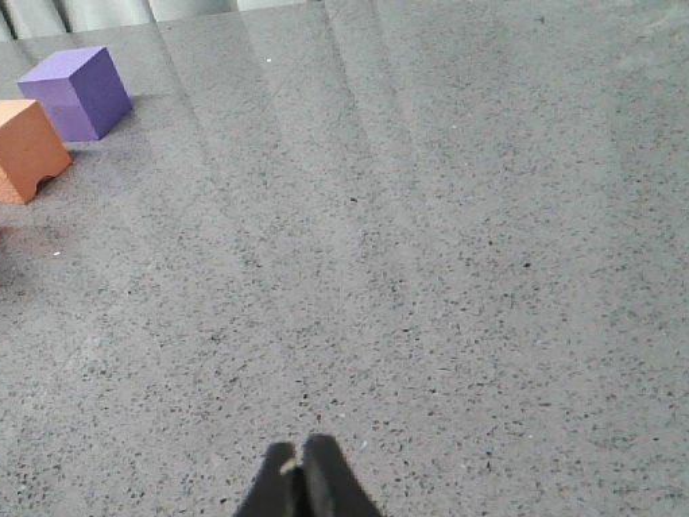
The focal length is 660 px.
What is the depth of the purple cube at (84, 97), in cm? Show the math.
Physical size ≈ 8.0 cm
Endpoints: (51, 55), (109, 127)
Size in the image = √((109 - 51)² + (127 - 55)²) = 92 px
Depth = focal length · physical size / size in the image = 660 · 8.0 / 92 = 57.4 cm
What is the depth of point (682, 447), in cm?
25.3
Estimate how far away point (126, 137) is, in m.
0.582
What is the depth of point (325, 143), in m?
0.489
